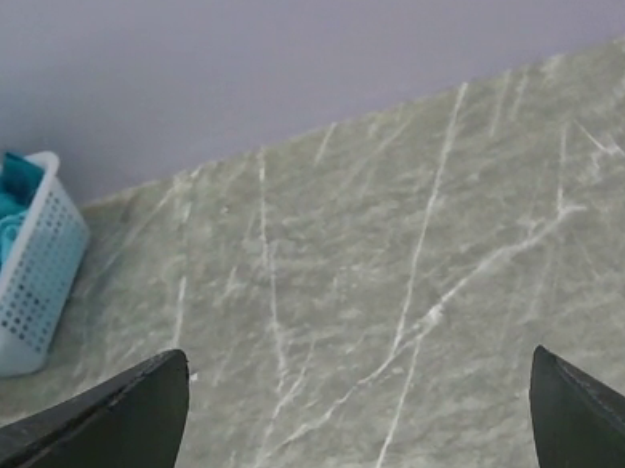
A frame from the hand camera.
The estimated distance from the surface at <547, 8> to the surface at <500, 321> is 309mm.
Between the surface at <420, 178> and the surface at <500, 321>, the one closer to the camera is the surface at <500, 321>.
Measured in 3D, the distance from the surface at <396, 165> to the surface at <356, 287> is 140mm.
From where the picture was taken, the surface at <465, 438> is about 429mm away.
